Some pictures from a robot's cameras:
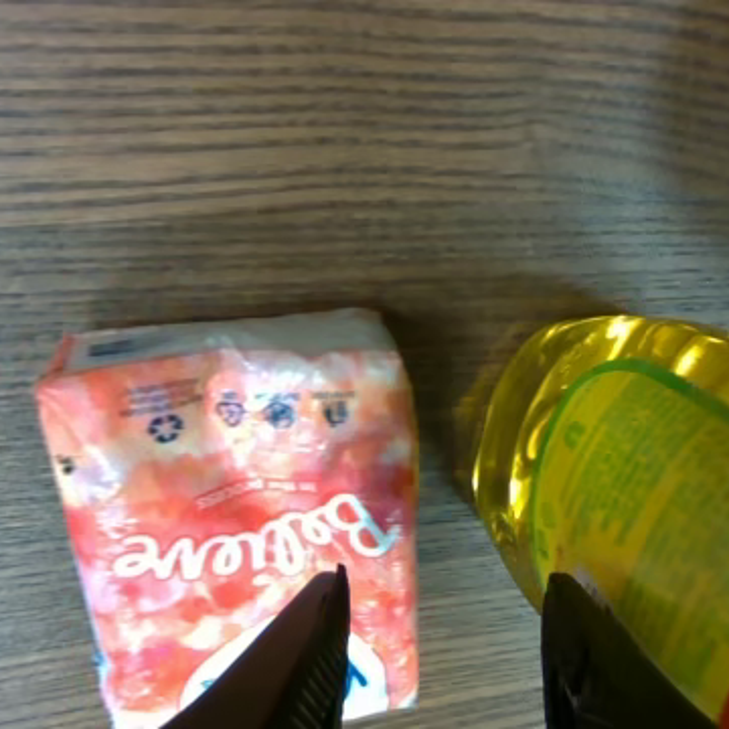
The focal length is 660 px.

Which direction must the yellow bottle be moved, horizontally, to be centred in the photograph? Left.
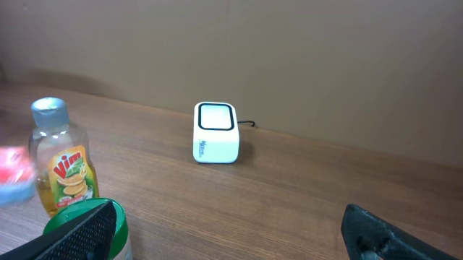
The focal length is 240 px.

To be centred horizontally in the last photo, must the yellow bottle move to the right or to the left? Right.
